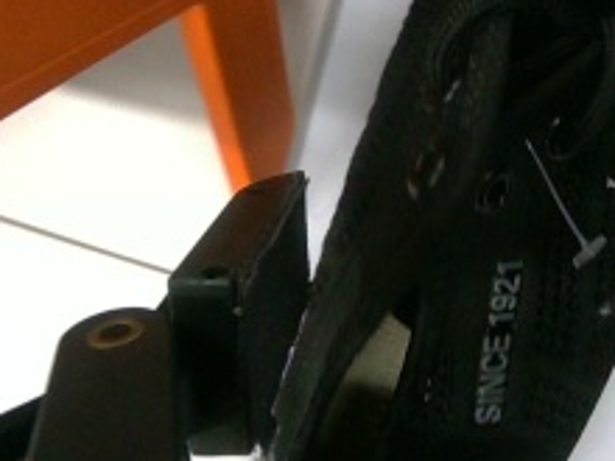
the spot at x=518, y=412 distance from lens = 113 mm
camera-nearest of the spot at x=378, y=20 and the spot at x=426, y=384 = the spot at x=426, y=384
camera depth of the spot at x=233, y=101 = 153 mm
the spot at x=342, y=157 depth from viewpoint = 206 mm
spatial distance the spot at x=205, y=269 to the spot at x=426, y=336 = 45 mm
